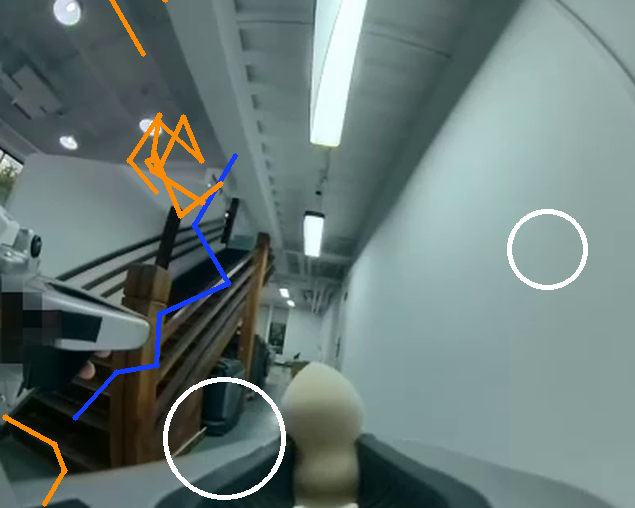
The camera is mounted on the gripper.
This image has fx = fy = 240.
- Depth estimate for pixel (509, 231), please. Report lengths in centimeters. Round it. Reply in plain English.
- Approximately 57 cm.
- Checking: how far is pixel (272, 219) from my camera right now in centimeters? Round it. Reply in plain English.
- The camera is 301 cm from pixel (272, 219).
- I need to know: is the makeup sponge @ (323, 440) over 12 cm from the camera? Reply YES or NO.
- NO
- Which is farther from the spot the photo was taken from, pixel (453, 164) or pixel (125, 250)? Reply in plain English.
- Pixel (125, 250), by depth.
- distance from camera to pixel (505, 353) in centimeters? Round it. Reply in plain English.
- Pixel (505, 353) sits about 47 cm away.
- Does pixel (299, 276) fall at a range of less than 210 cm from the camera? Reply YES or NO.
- NO
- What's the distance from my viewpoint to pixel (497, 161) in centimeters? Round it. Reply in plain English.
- Pixel (497, 161) sits about 66 cm away.
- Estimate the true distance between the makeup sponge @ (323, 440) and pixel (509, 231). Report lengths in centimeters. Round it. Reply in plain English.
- Estimated: 72 cm.
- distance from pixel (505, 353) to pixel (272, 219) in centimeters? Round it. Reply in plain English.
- Looks like 281 cm.
